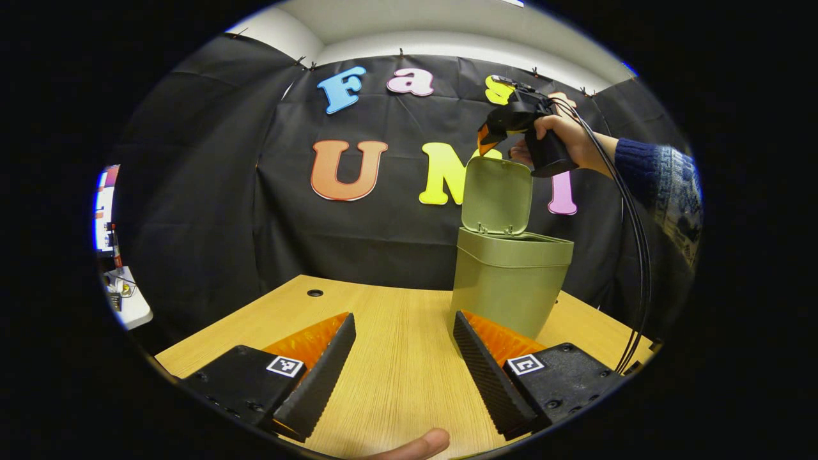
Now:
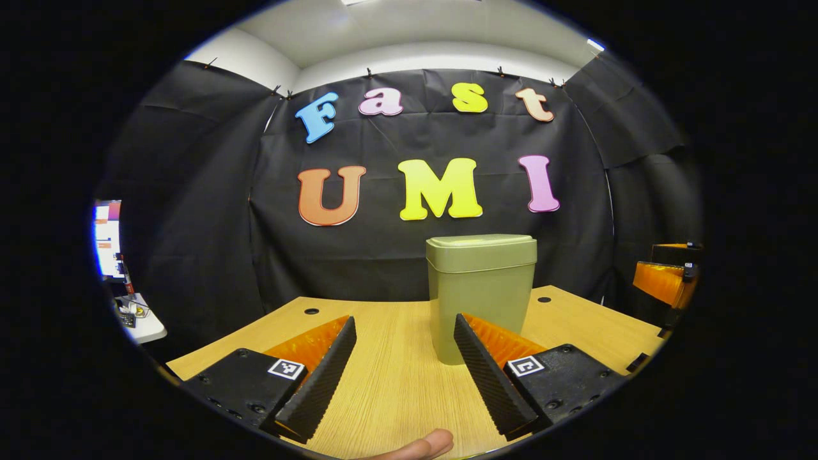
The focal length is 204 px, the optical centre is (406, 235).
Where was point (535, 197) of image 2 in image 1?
[556, 199]
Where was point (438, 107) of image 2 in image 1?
[469, 95]
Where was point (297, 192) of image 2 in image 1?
[310, 162]
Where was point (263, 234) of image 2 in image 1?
[268, 204]
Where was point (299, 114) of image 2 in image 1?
[321, 84]
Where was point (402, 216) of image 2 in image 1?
[422, 199]
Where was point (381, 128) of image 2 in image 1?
[408, 106]
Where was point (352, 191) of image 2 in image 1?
[371, 167]
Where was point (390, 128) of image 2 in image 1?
[418, 108]
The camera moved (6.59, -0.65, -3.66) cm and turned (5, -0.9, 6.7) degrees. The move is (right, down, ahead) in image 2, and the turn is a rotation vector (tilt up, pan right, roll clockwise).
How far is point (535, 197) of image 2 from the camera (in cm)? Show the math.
Same point in image 1: (556, 199)
Lens distortion: too large to triangulate
Depth by eye ≈ 71.2 cm
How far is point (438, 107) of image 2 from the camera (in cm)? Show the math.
Same point in image 1: (469, 95)
Lens distortion: too large to triangulate
Depth by eye ≈ 76.8 cm
